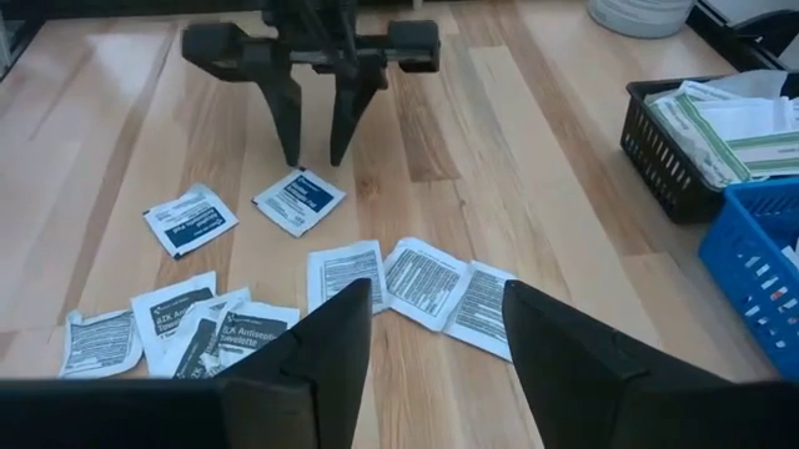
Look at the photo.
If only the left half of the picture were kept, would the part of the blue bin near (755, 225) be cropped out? yes
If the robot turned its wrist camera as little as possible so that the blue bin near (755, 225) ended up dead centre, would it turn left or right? right
